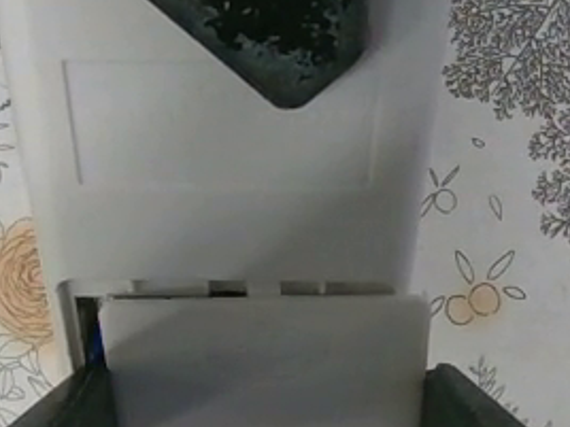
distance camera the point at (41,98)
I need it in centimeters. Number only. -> 11.1
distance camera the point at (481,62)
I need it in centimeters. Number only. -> 27.4
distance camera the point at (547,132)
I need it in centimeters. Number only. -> 27.3
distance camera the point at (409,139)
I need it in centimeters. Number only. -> 11.7
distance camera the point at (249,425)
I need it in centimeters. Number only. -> 14.0
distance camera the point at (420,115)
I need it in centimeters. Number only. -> 11.5
